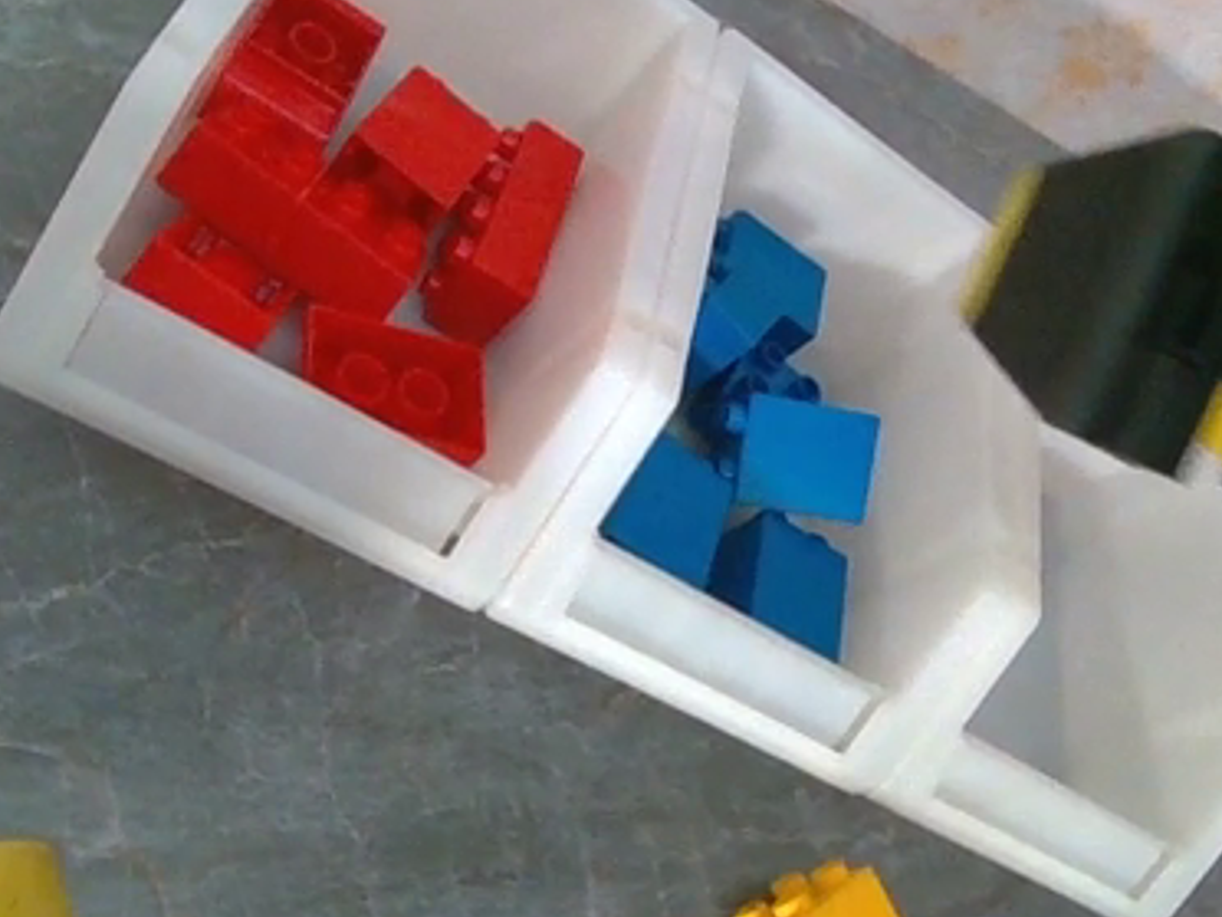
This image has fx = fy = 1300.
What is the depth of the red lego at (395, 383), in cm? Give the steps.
Real span ≈ 4.8 cm
Opposite edges: (302, 356), (485, 409)
Span in the image = √((485 - 302)² + (409 - 356)²) = 191 px
Depth = focal length · real span / span in the image = 1300 · 4.8 / 191 = 32.7 cm
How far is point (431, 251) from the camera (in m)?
0.366
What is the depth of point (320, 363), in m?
0.311
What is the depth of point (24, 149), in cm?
31.4
